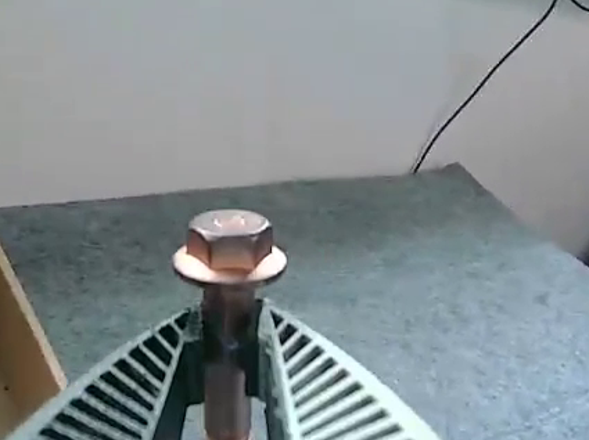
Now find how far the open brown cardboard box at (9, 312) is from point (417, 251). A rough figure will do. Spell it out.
Fifteen inches

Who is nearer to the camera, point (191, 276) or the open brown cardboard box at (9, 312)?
Point (191, 276)

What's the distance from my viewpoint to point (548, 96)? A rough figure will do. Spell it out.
Thirty inches

